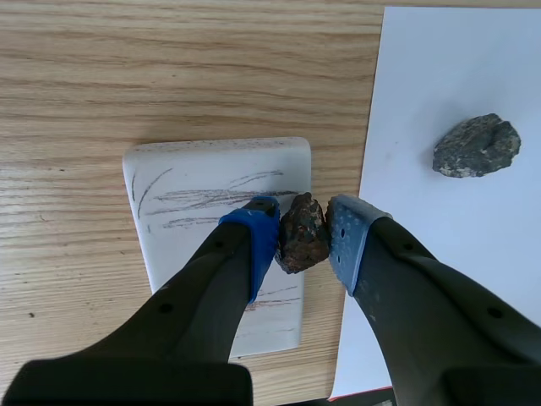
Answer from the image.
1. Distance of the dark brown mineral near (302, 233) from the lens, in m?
About 0.126 m from the camera.
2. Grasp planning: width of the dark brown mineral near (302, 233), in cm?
The dark brown mineral near (302, 233): about 1.9 cm.
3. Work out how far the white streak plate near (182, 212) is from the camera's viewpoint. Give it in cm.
The white streak plate near (182, 212) sits about 11.5 cm away.
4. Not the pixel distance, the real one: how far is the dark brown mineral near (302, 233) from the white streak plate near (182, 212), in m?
Straight line: 0.045 m.
